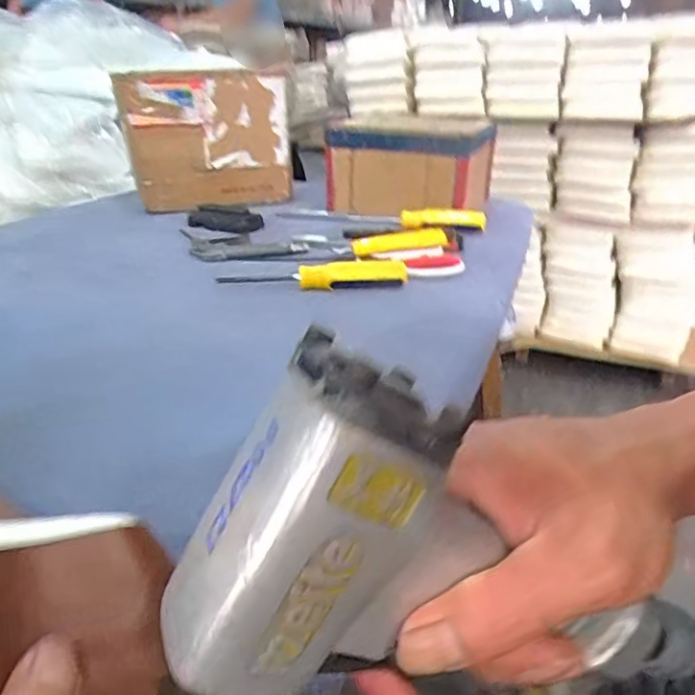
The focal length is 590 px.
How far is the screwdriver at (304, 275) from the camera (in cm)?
61.8
